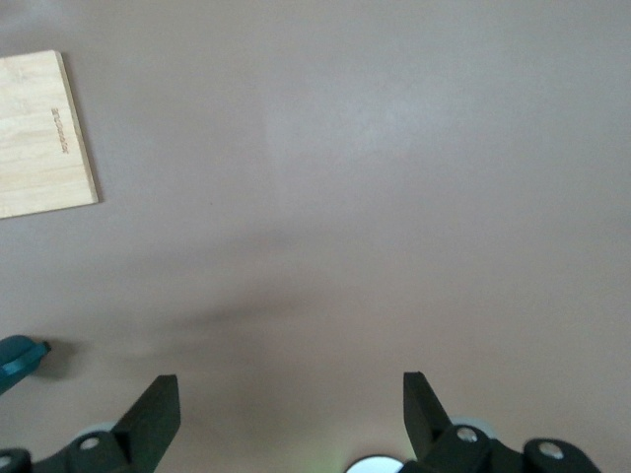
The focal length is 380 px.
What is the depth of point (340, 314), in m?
0.667
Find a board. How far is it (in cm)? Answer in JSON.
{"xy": [44, 165], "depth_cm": 60.3}
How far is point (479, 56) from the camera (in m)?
0.589
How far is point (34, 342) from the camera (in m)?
0.669
